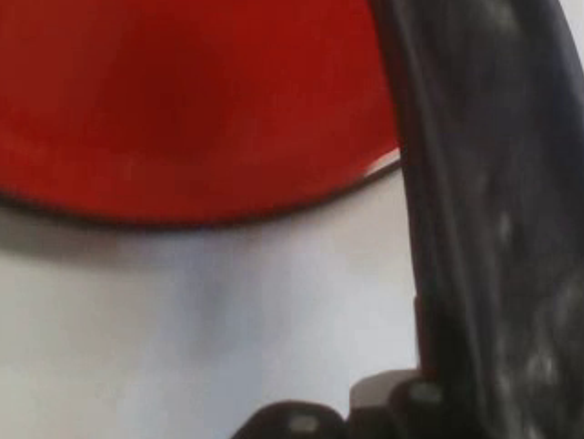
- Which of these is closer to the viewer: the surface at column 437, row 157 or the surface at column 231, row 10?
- The surface at column 437, row 157.
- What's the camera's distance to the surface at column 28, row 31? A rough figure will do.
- 0.35 m.
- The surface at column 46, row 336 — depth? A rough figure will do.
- 0.33 m.
